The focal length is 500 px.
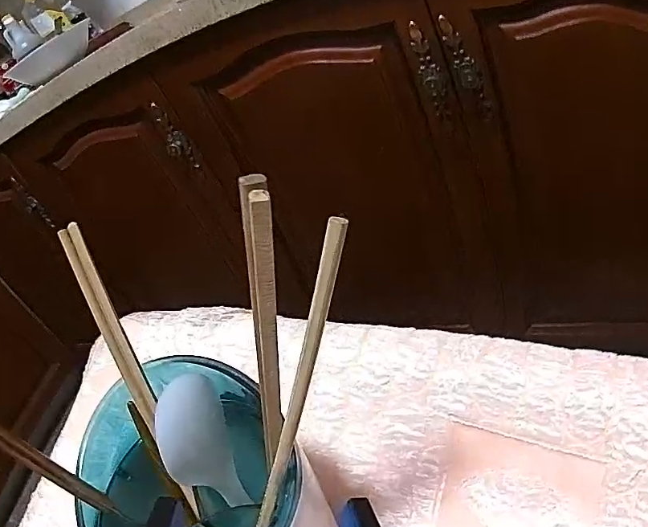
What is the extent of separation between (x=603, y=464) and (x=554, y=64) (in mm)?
486

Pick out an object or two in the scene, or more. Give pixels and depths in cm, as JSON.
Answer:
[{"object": "white spoon", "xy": [197, 437], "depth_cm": 20.2}]

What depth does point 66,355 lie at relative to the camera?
131.2cm

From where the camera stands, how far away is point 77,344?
4.198ft

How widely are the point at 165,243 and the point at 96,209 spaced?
15.4 centimetres

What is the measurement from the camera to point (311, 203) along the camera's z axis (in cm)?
77.5

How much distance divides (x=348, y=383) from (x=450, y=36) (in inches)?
17.68

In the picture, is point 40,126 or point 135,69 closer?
point 135,69

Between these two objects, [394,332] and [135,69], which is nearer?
[394,332]

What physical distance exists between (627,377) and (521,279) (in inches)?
21.53

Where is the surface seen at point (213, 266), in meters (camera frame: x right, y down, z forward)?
(-0.206, 0.003, 0.922)

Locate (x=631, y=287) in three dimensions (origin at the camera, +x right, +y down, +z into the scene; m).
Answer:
(0.500, 0.006, 0.696)

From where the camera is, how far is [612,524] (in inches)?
8.26

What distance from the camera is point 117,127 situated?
74.3cm

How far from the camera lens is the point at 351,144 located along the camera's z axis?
0.688m

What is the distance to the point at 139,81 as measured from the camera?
2.224 feet

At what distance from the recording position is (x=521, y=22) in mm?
510

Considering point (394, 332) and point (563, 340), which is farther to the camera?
point (563, 340)
